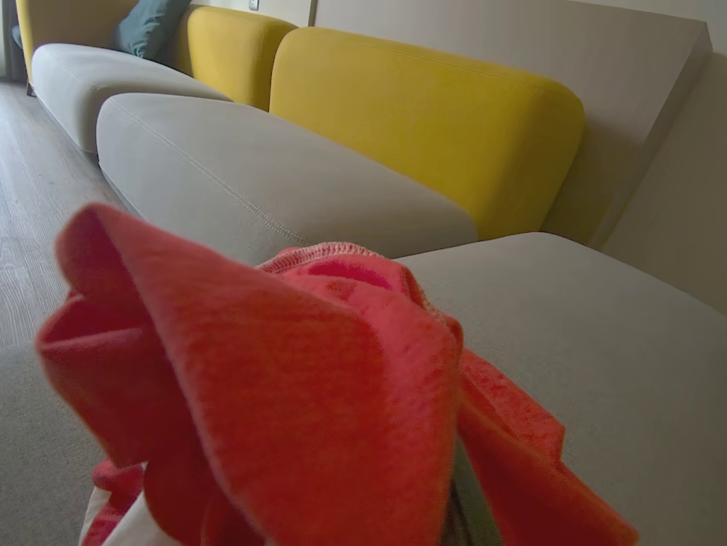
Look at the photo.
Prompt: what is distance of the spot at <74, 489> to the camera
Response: 18.9 cm.

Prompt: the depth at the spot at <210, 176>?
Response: 71.8 cm.

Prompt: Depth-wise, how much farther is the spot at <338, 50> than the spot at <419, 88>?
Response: 19.8 cm.

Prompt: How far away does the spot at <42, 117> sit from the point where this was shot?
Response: 187.4 cm.

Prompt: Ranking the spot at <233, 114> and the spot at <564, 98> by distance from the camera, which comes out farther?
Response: The spot at <233, 114>.

